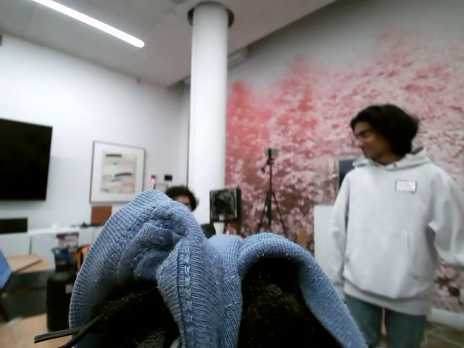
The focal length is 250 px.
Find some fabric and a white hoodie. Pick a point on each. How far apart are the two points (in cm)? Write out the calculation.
Fabric: pixel (404, 328), depth ≈ 89.4 cm
White hoodie: pixel (399, 213), depth ≈ 89.8 cm
Gap in the image plane ≈ 41.4 cm
Depth gap = 89.8 - 89.4 = 0.4 cm
Total distance = √(gap in the image plane² + depth gap²) = √(41.4² + 0.4²) = 41.4 cm
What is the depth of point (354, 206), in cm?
101.8
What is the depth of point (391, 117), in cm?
92.8
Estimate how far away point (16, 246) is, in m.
2.762
